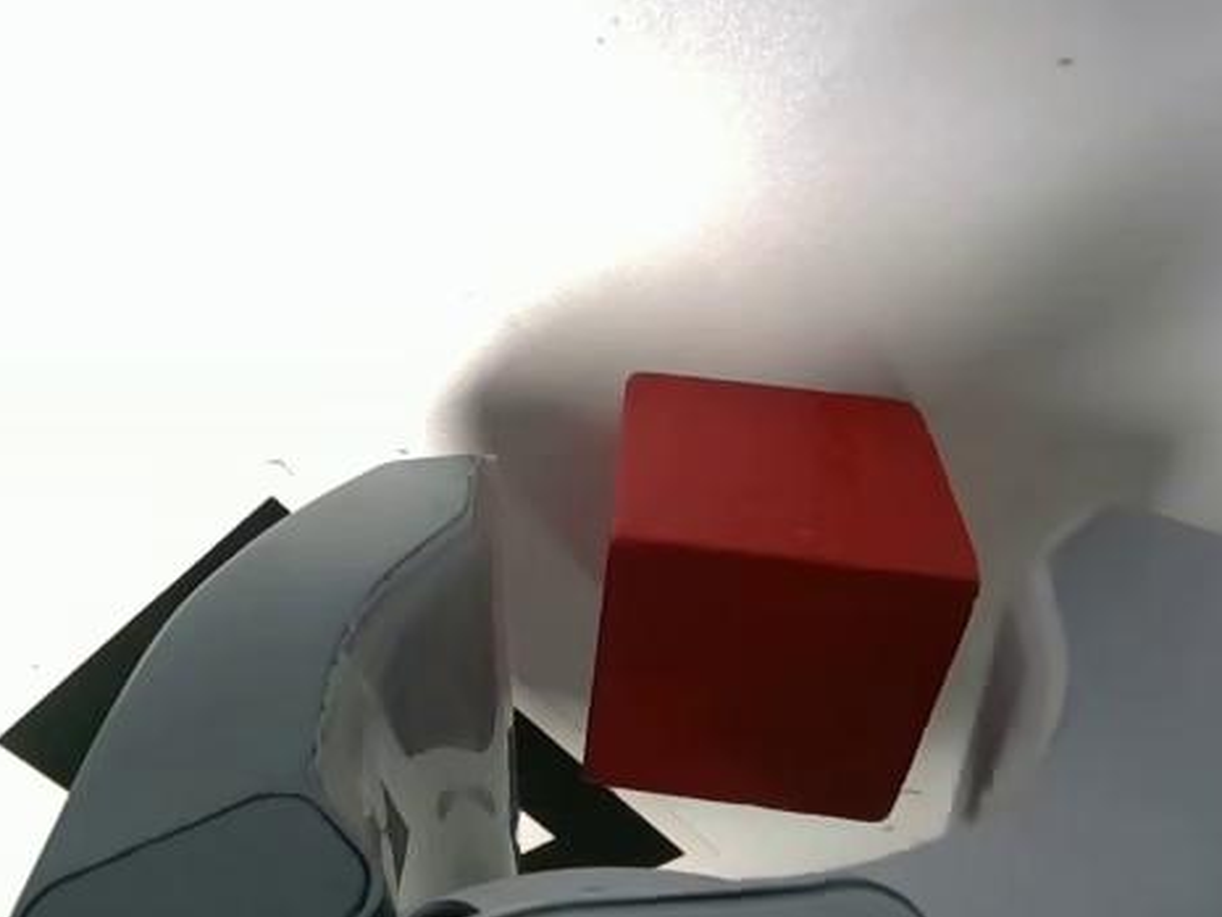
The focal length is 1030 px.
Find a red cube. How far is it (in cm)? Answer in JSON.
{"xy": [789, 566], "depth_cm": 11.0}
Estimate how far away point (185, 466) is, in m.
0.165
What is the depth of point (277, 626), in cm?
9.2
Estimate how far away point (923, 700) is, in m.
0.117
